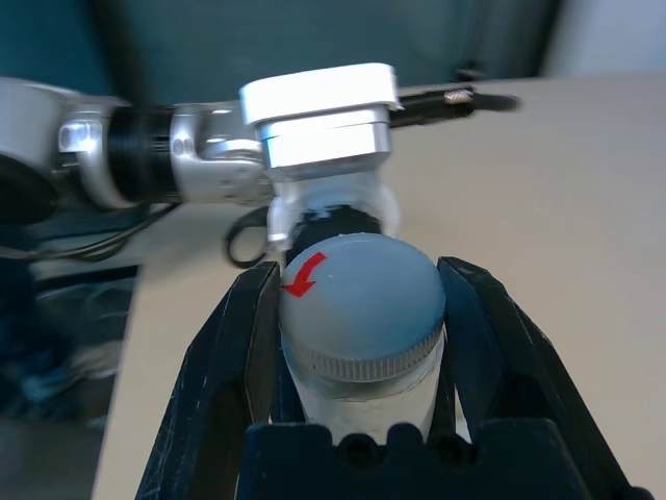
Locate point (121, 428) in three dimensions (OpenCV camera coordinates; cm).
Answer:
(-13.1, 11.3, 26.0)

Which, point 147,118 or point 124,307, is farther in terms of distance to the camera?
point 124,307

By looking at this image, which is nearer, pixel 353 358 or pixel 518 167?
pixel 353 358

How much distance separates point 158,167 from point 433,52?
1.152 metres

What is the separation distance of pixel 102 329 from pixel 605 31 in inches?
67.02

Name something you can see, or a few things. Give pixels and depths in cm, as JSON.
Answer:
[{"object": "grey screw cap", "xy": [360, 303], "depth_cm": 11.2}]

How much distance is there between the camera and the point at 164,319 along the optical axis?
0.330 metres

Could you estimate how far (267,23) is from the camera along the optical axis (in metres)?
1.065

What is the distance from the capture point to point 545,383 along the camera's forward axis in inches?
2.99

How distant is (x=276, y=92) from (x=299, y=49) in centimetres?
108.0

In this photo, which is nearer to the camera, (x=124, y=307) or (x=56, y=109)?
(x=56, y=109)

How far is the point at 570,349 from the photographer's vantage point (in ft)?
1.013

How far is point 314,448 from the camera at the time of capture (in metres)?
0.060

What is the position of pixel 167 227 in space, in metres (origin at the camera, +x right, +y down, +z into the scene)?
(-0.162, -0.023, 0.417)

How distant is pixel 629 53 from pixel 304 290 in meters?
1.616

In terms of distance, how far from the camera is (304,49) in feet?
3.661

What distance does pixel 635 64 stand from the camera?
127.7 cm

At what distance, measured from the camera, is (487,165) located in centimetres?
52.5
